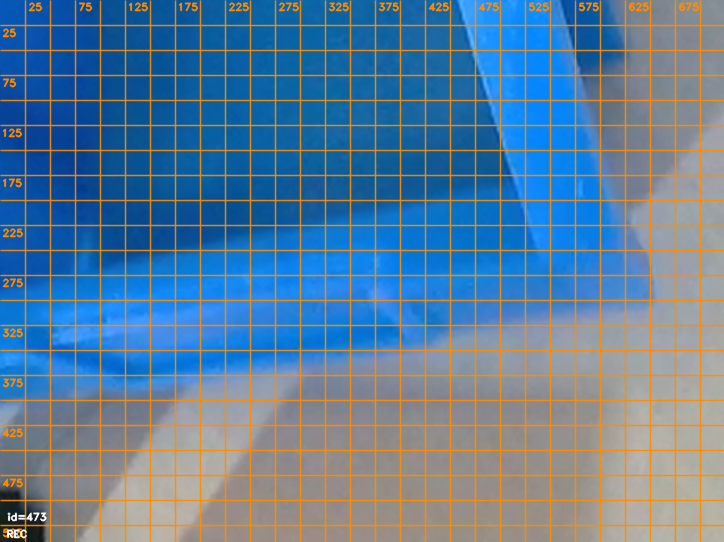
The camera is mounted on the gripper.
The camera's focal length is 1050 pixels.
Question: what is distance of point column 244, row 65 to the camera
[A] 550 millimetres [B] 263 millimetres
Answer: B

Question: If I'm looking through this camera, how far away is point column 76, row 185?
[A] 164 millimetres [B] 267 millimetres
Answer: B

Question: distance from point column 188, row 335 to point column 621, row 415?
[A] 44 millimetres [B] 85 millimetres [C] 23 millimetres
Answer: B

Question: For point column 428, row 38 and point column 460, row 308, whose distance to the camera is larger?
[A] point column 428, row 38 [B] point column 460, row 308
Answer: A

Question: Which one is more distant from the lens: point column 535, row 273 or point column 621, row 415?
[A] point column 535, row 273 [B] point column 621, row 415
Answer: B

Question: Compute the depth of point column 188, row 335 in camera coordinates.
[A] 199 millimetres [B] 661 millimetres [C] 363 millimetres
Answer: A

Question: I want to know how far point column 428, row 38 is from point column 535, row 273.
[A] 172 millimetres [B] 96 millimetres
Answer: B

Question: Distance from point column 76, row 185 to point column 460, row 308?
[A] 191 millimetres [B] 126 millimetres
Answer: B

